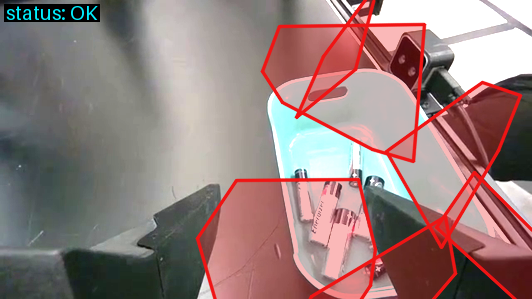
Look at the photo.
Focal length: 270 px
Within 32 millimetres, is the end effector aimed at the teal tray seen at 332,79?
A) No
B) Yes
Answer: A
